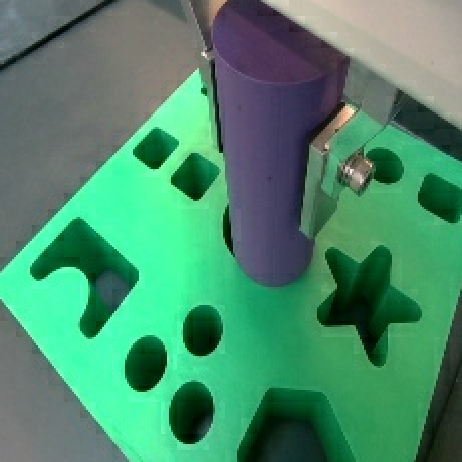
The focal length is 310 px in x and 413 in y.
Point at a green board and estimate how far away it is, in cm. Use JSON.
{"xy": [185, 374], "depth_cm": 16.0}
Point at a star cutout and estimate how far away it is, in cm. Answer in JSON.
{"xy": [364, 298], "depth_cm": 22.3}
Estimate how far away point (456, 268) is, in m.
0.18
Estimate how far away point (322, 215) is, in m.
0.14
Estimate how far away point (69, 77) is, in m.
0.36
